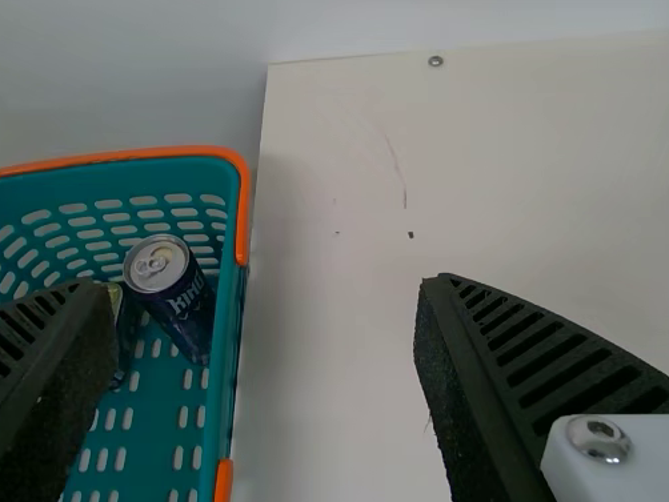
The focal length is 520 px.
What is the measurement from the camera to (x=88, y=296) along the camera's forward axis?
4.13 inches

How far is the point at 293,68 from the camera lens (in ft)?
1.743

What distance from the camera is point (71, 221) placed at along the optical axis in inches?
18.86

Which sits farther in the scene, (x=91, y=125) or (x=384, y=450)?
(x=91, y=125)

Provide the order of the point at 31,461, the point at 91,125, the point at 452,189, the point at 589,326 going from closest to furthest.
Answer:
the point at 31,461, the point at 589,326, the point at 452,189, the point at 91,125

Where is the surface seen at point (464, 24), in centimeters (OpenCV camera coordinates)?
(12.5, -21.8, 50.4)

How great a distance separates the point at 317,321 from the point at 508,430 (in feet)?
0.999

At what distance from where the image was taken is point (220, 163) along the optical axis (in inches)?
16.01

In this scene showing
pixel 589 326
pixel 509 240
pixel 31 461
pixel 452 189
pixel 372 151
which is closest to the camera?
pixel 31 461

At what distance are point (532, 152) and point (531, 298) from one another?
139mm

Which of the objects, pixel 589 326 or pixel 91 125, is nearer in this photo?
pixel 589 326

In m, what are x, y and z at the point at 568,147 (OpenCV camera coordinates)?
(0.195, -0.087, 0.446)

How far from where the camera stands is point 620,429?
0.232ft

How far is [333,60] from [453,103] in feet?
0.439

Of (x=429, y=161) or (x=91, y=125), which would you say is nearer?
(x=429, y=161)

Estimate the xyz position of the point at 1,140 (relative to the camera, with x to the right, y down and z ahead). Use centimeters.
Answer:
(-38.7, -12.9, 57.5)

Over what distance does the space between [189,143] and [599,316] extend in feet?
1.579

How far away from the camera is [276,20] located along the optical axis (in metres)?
0.498

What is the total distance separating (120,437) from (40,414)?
0.463 metres

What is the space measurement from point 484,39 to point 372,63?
11.2 cm

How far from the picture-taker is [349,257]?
406 mm

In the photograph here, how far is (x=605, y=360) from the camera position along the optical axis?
0.088m

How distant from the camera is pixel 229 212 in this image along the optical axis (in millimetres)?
362
